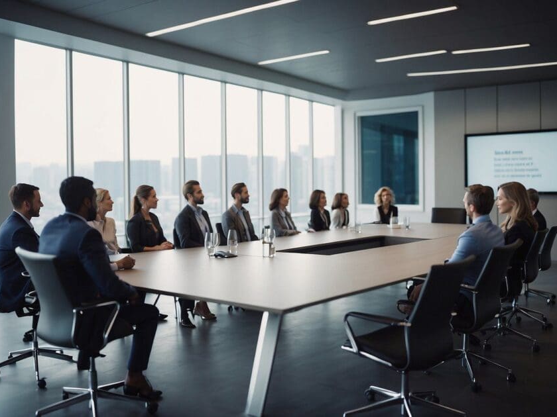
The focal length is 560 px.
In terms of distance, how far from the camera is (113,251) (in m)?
4.85

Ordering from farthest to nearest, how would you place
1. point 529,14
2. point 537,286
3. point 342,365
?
point 537,286, point 529,14, point 342,365

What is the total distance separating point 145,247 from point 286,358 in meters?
1.86

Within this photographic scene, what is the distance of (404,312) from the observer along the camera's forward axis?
3.50 meters

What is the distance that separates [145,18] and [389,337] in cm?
471

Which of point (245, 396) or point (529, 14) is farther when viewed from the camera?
point (529, 14)

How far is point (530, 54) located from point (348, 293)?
6.39m

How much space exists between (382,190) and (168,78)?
3557 mm

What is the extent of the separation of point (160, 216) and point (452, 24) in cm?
470

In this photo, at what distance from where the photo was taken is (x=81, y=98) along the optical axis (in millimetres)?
7095

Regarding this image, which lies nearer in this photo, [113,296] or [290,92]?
[113,296]

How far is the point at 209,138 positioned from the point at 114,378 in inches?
227

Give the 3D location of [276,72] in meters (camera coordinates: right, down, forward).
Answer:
(-0.04, -2.24, 9.22)

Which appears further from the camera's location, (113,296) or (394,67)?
(394,67)

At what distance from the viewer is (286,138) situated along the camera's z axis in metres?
10.6

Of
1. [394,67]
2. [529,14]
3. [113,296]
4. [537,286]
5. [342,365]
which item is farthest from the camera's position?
[394,67]

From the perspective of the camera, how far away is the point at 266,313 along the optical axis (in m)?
2.99

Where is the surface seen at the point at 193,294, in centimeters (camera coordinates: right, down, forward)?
(-45, 45, 293)

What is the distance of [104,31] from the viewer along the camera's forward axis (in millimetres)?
6543

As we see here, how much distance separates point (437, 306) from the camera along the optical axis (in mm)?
2719

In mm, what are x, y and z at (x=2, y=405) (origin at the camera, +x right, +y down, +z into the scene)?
(-1597, 1141, 3212)

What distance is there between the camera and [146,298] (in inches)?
258

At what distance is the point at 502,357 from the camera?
4175mm
